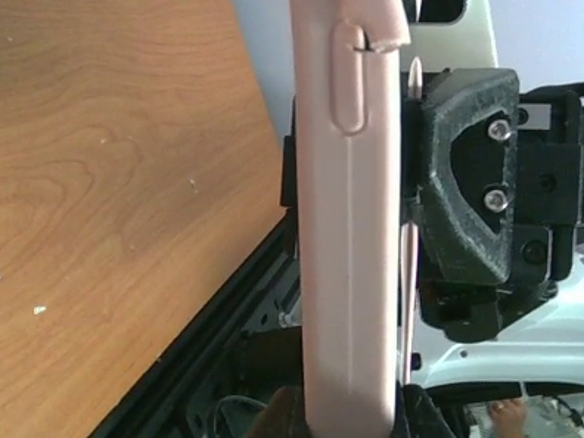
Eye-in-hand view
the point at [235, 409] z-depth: 45.5 cm
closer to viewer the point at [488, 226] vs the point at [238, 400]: The point at [488, 226]
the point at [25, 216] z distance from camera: 33.5 cm
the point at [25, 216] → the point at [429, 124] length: 28.3 cm
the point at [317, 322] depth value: 7.2 cm
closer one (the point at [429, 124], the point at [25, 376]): The point at [429, 124]
